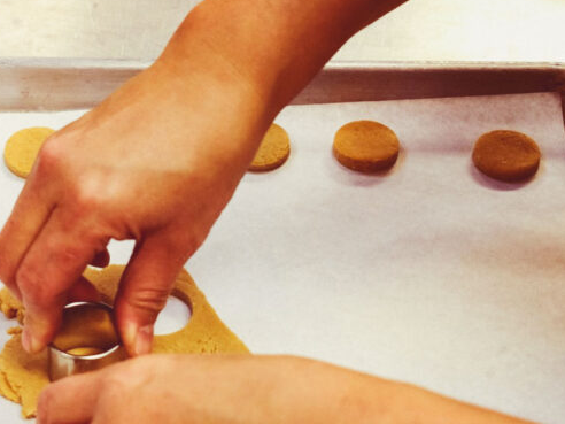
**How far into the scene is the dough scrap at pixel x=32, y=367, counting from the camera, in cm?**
78

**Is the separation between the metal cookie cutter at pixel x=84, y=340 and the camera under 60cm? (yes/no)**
no

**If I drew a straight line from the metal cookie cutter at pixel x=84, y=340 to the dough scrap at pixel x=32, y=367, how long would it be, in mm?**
34

